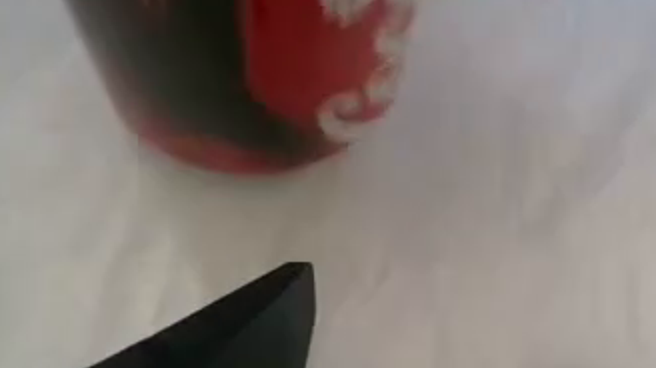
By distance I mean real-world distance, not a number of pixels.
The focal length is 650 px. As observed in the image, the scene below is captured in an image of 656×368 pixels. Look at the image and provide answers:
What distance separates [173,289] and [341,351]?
0.113ft

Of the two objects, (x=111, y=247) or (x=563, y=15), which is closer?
(x=111, y=247)

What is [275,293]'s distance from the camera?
94mm

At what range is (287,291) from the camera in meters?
0.10

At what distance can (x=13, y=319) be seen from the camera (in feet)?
0.42

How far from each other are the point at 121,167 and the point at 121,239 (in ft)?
0.05

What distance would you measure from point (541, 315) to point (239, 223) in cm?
6.5

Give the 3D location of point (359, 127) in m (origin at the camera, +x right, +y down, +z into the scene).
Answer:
(0.007, -0.012, 0.137)

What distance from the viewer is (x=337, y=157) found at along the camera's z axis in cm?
14.4

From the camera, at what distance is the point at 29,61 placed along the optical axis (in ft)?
0.50

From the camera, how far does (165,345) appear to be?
7.9 cm

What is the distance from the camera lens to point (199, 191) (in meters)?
0.14

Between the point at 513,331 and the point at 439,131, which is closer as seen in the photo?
the point at 513,331

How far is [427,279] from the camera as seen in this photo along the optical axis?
0.435ft

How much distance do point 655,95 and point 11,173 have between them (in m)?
0.15

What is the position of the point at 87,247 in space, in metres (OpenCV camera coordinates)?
(-0.046, 0.012, 0.134)

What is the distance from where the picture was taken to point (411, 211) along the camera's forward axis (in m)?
0.14

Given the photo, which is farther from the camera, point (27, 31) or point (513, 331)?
point (27, 31)

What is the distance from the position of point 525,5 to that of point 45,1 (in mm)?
117

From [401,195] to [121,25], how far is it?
65 mm

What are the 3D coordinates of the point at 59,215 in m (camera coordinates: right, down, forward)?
(-0.052, 0.006, 0.137)
